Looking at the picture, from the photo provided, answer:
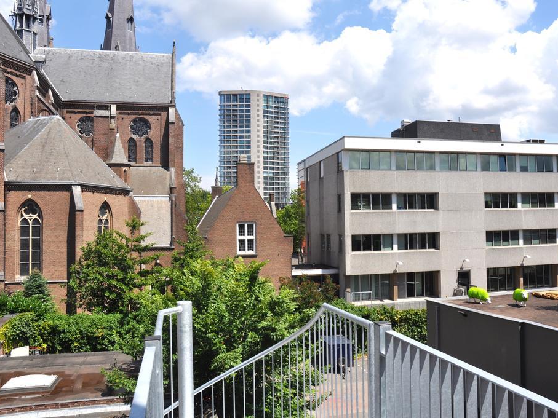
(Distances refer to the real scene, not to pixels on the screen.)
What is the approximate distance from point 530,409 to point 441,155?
3074 cm

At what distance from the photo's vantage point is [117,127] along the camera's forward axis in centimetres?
3918

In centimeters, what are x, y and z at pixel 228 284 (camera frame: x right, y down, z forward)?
(-124, 187, 1056)

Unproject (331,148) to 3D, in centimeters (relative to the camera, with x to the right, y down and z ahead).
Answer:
(433, -495, 3473)

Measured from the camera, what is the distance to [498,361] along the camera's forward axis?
41.3 feet

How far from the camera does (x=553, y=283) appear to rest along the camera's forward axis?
36.6 m

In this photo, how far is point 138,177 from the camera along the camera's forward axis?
37.6 meters

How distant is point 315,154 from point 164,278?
25.3 m

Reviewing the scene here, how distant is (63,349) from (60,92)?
27781 millimetres

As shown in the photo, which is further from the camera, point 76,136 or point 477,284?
point 477,284

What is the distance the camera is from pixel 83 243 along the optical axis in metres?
24.7

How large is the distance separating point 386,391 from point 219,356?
616cm

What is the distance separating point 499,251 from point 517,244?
196 centimetres

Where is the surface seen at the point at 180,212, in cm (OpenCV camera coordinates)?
(-822, 34, 3594)

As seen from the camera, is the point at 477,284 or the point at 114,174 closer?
the point at 114,174

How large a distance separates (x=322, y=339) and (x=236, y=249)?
23.2m

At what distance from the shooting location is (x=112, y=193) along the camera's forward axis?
2758 centimetres

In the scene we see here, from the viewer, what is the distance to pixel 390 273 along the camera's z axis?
1299 inches

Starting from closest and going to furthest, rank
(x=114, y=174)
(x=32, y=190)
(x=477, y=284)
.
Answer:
(x=32, y=190) → (x=114, y=174) → (x=477, y=284)

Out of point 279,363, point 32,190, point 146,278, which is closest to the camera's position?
point 279,363

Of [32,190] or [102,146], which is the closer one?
[32,190]

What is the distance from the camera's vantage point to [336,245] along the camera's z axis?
3429 cm

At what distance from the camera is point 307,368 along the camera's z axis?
8.87m
